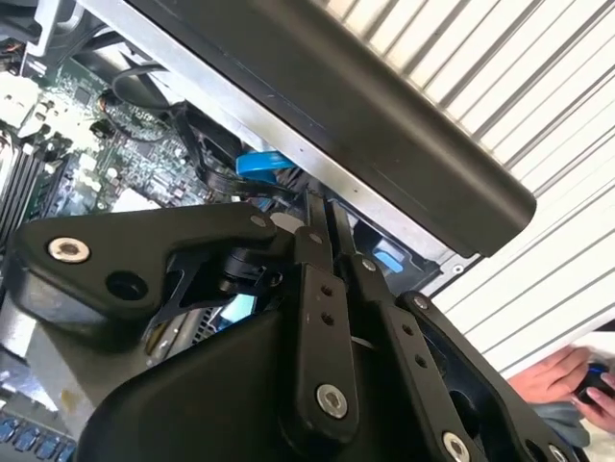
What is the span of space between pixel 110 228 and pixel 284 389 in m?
0.05

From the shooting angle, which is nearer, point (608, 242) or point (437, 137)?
point (437, 137)

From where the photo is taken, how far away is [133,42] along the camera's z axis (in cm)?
13.9

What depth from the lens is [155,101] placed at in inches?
12.13

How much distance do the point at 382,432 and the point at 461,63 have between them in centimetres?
27.2

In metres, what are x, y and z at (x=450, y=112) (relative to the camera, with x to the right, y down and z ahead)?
(0.111, -0.090, 0.292)

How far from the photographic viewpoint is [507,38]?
0.849ft

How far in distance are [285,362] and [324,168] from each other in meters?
0.10

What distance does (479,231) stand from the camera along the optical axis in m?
0.16

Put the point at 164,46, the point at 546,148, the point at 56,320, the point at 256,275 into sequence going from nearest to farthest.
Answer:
the point at 56,320, the point at 256,275, the point at 164,46, the point at 546,148

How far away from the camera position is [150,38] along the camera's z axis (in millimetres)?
136

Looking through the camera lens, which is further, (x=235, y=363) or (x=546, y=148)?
(x=546, y=148)

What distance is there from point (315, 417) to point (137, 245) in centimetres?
5.0

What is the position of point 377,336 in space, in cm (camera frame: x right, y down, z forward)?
(1.8, 2.7, 9.5)

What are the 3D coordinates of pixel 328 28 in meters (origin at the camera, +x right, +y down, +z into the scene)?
(0.008, -0.072, 0.136)

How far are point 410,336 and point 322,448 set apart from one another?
40 millimetres

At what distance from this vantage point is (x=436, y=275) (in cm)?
18.0

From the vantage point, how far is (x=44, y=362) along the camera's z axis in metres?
0.07

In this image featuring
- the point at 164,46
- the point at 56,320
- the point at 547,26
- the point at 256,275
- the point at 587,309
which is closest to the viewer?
the point at 56,320

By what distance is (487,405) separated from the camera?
0.09m

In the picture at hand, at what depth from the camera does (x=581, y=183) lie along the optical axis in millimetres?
307

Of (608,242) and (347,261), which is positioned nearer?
(347,261)

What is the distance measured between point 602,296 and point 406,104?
348 mm
